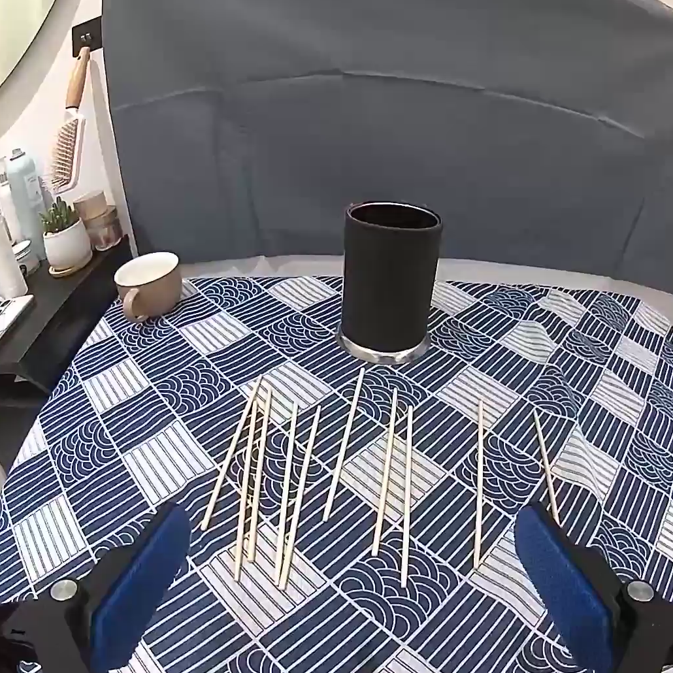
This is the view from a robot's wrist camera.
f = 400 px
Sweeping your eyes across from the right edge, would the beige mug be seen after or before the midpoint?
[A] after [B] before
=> [A]
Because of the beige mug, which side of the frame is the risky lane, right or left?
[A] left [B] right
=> [A]
